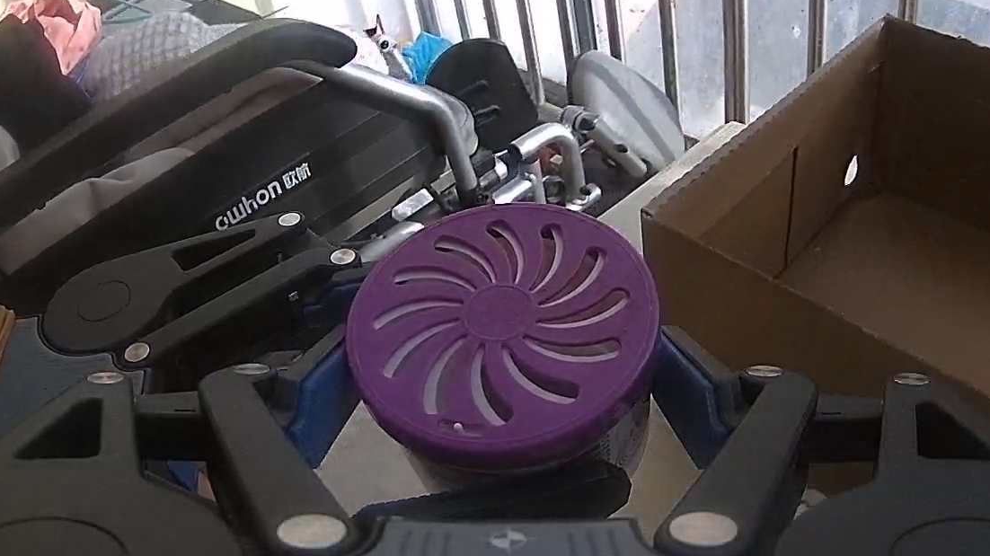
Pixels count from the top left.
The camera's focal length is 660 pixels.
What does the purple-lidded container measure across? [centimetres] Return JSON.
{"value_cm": 5.6}

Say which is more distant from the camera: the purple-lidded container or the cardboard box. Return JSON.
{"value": "cardboard box"}

